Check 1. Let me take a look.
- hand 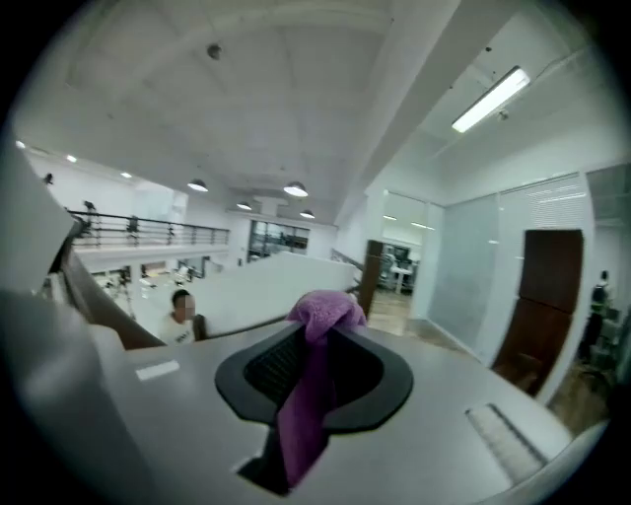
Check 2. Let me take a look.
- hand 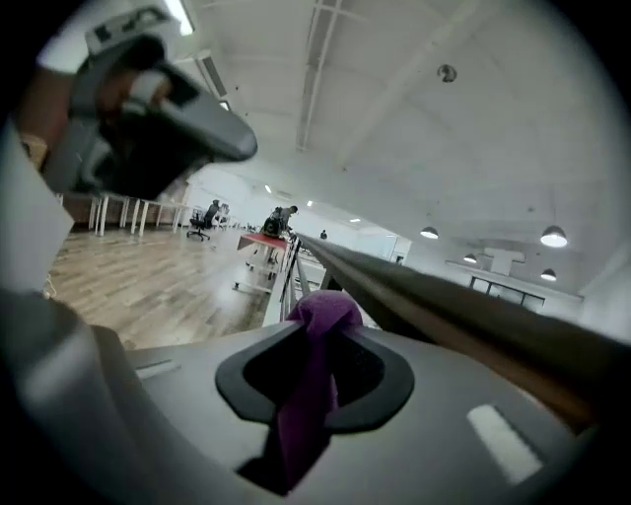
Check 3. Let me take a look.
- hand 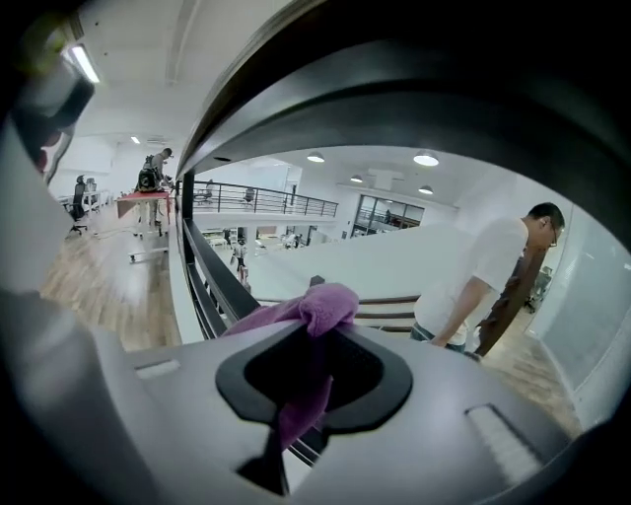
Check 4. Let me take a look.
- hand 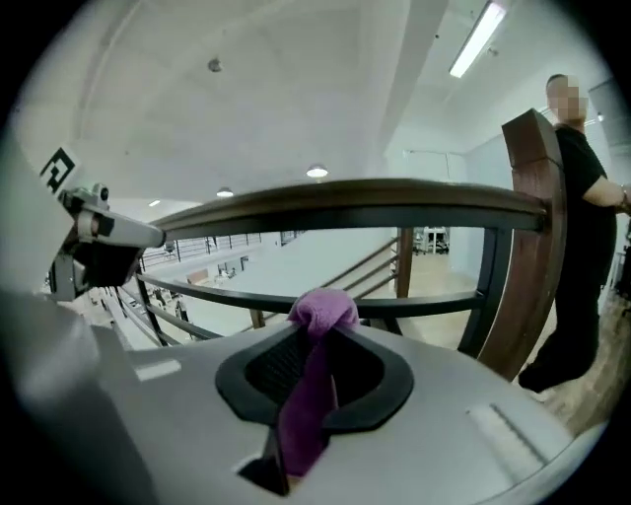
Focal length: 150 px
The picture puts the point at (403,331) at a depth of 1.1m.
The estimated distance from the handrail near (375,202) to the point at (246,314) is 2.7m.
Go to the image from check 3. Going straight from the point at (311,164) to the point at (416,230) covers 6.0m.
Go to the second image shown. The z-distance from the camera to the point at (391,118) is 2.1m.
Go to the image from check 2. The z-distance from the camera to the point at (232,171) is 4.0m.
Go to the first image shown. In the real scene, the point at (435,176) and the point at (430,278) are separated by 2.0m, point to point.
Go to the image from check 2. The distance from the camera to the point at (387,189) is 4.5m.
